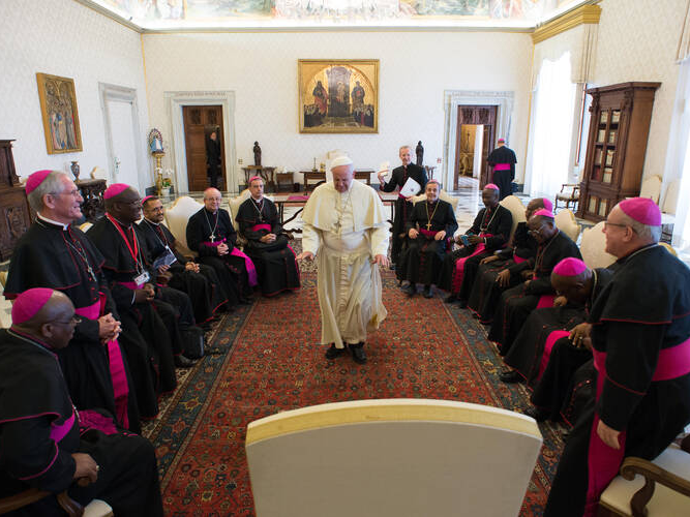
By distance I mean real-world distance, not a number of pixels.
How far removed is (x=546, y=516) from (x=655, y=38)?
10480 mm

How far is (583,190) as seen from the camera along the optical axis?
11.3m

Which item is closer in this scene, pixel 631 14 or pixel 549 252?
pixel 549 252

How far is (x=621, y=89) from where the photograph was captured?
31.9ft

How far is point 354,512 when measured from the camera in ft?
3.47

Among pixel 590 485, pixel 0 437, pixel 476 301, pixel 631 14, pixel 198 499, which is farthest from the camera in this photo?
pixel 631 14

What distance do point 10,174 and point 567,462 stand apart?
377 inches

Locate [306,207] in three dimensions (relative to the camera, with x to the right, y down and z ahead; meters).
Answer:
(-0.36, -0.49, 4.32)

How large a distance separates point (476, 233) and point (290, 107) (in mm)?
10694

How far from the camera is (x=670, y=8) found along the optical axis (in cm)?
875

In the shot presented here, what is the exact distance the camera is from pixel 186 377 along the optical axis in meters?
4.12

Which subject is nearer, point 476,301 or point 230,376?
point 230,376

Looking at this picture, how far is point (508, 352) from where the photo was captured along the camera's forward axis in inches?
164

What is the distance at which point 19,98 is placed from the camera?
9.03 meters

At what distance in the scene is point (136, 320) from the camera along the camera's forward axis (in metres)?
3.61

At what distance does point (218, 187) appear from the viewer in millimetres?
16016

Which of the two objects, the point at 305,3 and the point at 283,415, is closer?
the point at 283,415

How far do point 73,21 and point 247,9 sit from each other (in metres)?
5.30

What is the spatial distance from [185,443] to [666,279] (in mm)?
3051

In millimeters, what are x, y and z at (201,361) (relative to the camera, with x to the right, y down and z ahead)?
(-1403, 1004, 4433)

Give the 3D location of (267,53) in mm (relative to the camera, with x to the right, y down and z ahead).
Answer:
(-2476, -6548, 14499)

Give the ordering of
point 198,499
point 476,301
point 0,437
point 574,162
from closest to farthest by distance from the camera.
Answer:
point 0,437 < point 198,499 < point 476,301 < point 574,162

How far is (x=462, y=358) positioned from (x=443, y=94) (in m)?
12.4
